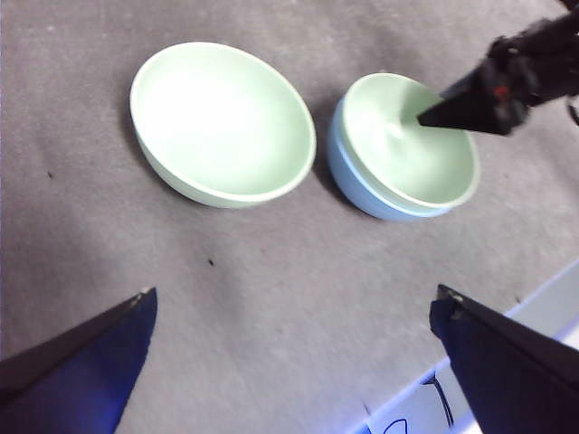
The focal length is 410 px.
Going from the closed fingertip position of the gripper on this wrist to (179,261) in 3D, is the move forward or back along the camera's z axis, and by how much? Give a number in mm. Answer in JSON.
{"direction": "forward", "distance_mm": 167}

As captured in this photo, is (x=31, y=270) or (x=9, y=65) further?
(x=9, y=65)

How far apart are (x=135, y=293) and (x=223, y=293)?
61 millimetres

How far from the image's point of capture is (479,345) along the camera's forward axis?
9.6cm

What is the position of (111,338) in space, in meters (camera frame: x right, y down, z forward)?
(-0.042, 0.027, 0.093)

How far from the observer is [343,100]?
14.11 inches

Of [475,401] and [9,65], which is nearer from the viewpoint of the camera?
[475,401]

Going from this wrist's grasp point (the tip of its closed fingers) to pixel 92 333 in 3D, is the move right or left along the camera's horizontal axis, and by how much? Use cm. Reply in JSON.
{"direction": "left", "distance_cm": 4.5}

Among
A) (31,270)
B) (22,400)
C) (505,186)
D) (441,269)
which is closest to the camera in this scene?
(22,400)

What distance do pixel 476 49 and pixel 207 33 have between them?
42.2 centimetres

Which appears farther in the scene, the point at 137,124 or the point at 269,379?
the point at 269,379

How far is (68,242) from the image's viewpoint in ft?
0.897

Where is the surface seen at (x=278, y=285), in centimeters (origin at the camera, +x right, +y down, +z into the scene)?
(-1.4, 5.3, 32.4)

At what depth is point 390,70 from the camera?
0.506 metres

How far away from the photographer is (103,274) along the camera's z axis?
27.4 centimetres

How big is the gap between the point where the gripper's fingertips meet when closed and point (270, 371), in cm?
18.2

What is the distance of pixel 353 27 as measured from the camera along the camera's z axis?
51.2 centimetres

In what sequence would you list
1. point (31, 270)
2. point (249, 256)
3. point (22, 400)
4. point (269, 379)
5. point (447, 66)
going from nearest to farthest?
point (22, 400)
point (31, 270)
point (269, 379)
point (249, 256)
point (447, 66)

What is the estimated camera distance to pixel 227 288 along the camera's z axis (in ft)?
1.003

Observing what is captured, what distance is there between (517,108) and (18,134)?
0.374m

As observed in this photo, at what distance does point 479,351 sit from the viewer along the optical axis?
96 mm

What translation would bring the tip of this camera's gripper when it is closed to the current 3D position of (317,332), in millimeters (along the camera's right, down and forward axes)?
(16, 63, 189)

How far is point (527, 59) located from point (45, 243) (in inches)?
14.45

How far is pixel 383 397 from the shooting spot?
32.2 centimetres

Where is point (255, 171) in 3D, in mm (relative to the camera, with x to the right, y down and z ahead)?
(-34, -39, 341)

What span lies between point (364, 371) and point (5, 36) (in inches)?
14.99

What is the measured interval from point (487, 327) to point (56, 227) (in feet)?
0.890
